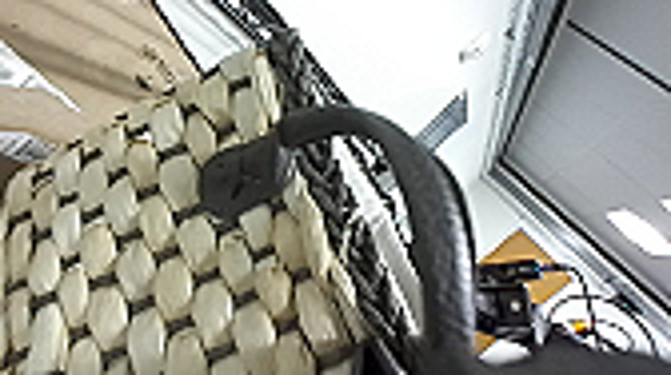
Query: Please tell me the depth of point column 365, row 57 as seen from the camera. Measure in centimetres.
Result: It's about 101.0 cm away.
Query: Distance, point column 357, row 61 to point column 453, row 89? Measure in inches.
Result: About 29.9 in.
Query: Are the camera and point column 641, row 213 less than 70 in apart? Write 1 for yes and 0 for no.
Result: 0
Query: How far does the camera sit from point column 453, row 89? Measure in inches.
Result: It's roughly 62.3 in from the lens.
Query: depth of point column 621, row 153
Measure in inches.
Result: I'd estimate 85.2 in.
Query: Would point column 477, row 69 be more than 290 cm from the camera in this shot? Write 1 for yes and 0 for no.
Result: 0
